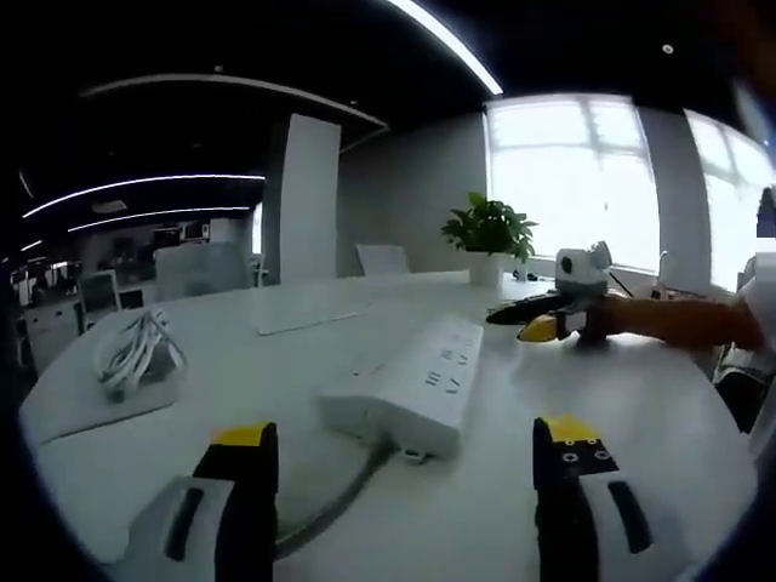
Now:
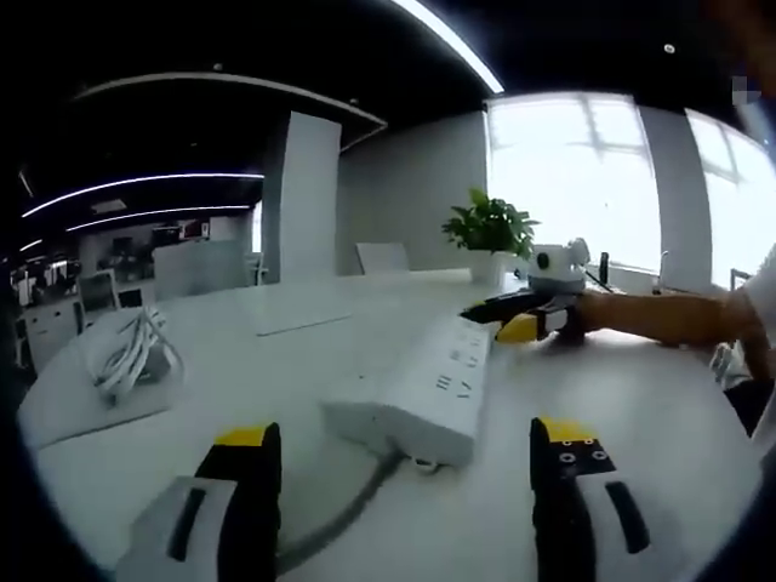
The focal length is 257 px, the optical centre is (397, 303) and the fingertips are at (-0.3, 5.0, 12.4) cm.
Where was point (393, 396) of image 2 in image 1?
[385, 392]
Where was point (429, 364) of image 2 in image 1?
[421, 362]
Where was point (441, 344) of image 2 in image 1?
[434, 344]
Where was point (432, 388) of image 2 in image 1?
[422, 384]
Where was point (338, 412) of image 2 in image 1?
[333, 407]
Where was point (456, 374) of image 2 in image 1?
[446, 371]
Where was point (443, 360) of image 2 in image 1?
[434, 358]
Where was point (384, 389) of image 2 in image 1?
[377, 385]
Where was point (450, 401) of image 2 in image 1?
[438, 396]
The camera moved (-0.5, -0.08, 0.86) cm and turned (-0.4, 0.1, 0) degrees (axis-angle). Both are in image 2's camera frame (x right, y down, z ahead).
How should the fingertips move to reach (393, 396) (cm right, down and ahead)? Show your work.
Match in image 1: (385, 392)
Lens distortion: small
Without the rotation = (385, 392) rotated by (0.4, -0.1, 0) degrees = (385, 390)
Disparity in x = 385 - 393 = -8 px, too small to triangulate
Depth ≈ 12.7 cm
Right of the camera ≈ -0.2 cm
Down from the camera ≈ 4.8 cm
Offset = (right, down, depth) - fingertips = (-0.2, 4.8, 12.7) - (-0.3, 5.0, 12.4) = (0.1, -0.2, 0.3) cm
Between the fingers? yes
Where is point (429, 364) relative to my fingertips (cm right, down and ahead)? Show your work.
Match in image 1: (421, 362)
Lens distortion: small
Without the rotation = (421, 362) rotated by (0.4, -0.1, 0) degrees = (421, 360)
Disparity in x = 421 - 429 = -8 px, too small to triangulate
Depth ≈ 17.0 cm
Right of the camera ≈ 2.2 cm
Down from the camera ≈ 4.2 cm
Offset = (right, down, depth) - fingertips = (2.2, 4.2, 17.0) - (-0.3, 5.0, 12.4) = (2.5, -0.8, 4.6) cm
Between the fingers? no
